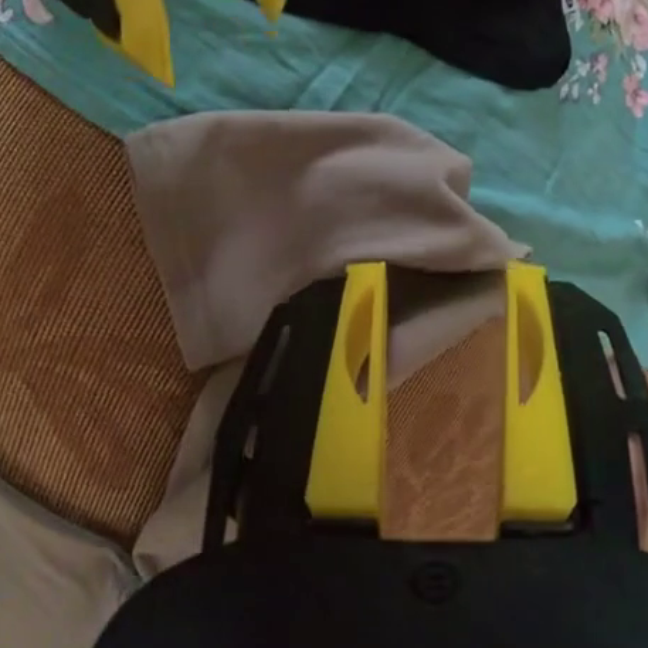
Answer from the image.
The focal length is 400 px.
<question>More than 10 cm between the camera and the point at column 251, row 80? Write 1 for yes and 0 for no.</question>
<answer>1</answer>
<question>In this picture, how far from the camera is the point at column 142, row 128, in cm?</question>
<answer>Around 20.0 cm</answer>
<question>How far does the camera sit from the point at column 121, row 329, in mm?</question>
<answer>Around 233 mm</answer>
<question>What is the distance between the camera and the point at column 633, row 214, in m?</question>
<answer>Around 0.342 m</answer>
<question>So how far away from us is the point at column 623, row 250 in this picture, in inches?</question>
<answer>Around 13.6 in</answer>
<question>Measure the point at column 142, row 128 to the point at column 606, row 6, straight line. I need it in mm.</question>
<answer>Around 472 mm</answer>
